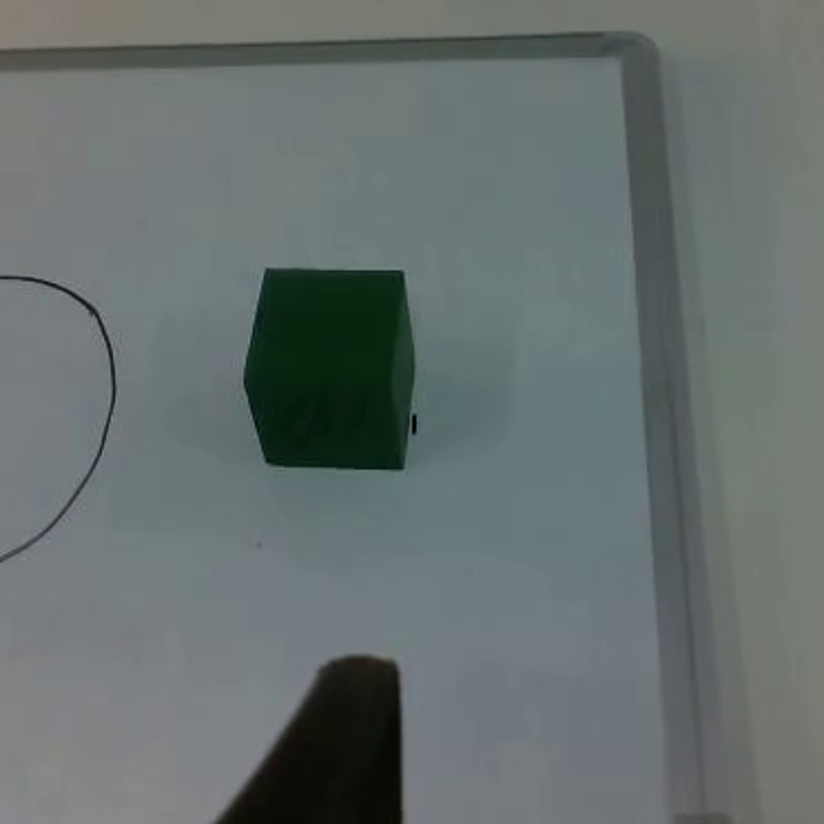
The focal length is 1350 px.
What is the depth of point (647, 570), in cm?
43.4
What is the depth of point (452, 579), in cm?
43.6
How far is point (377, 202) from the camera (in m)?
0.554
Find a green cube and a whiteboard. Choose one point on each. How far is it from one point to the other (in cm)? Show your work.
Green cube: at (331, 371), depth ≈ 43.0 cm
Whiteboard: at (94, 687), depth ≈ 42.1 cm
Offset in the image plane ≈ 12.2 cm
Depth offset = 43.0 - 42.1 = 0.9 cm
Straight-line distance = √(offset in the image plane² + depth offset²) = √(12.2² + 0.9²) = 12.2 cm
